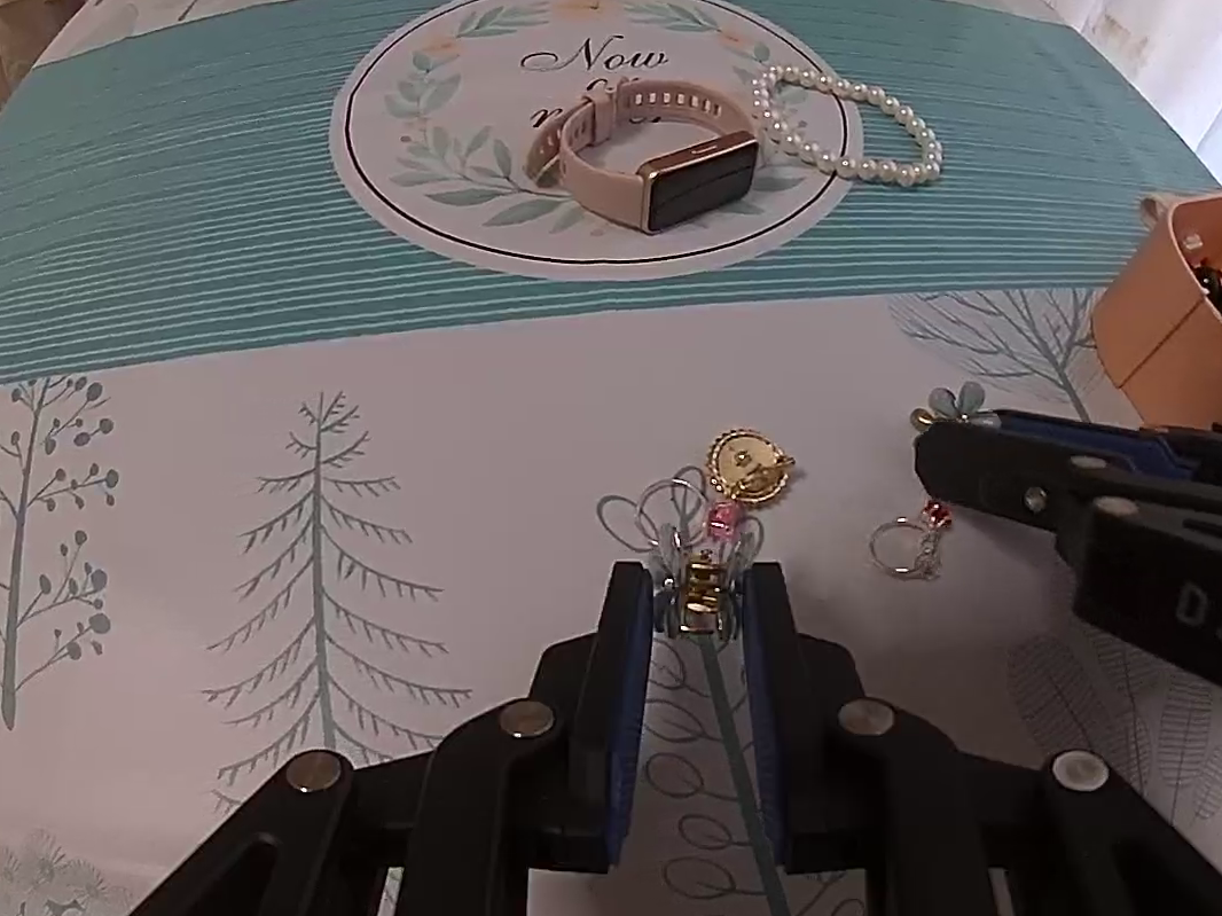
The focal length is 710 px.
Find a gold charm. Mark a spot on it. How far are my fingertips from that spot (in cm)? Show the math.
Where the fingertips would meet: at (697, 573), depth: about 13.1 cm
Gold charm: at (746, 463), depth: about 16.6 cm
Forward = object depth - fingertip depth = 16.6 - 13.1 = 3.5 cm
Right of the fingertips: about 1.2 cm
Down from the fingertips: about -1.7 cm
Straight-line distance = sqrt(forward^2 + right^2 + down^2) = sqrt(3.5^2 + 1.2^2 + (-1.7)^2) = 4.1 cm
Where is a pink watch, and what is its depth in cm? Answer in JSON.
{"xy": [670, 189], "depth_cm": 19.8}
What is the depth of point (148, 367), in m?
0.157
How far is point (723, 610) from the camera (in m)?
0.138
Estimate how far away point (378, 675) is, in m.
0.129
